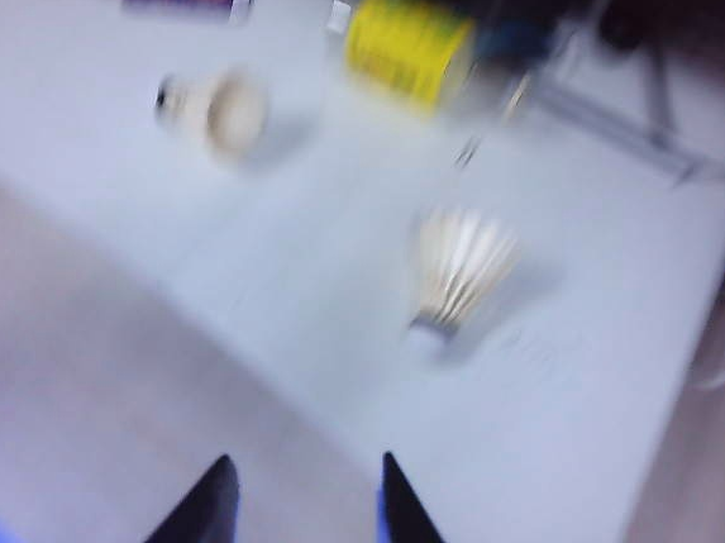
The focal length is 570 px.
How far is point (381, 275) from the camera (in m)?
0.387
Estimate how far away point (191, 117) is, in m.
0.401
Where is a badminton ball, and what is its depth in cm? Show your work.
Location: (220, 112)
Edge pixels: (192, 137), (237, 72)
Size in pixels = √((237 - 192)² + (137 - 72)²) = 79 px
Physical size ≈ 5.5 cm
Depth = focal length · physical size / size in pixels = 570 · 5.5 / 79 = 39.7 cm
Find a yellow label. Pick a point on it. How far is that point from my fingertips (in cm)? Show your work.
Where the fingertips would meet: pixel (312, 461), depth ≈ 9.6 cm
Yellow label: pixel (405, 39), depth ≈ 42.9 cm
Forward = object depth - fingertip depth = 42.9 - 9.6 = 33.3 cm
Right of the fingertips ≈ 3.8 cm
Down from the fingertips ≈ -18.4 cm
Distance = √(forward² + right² + down²) = √(33.3² + 3.8² + (-18.4)²) = 38.2 cm
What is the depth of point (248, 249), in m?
0.391
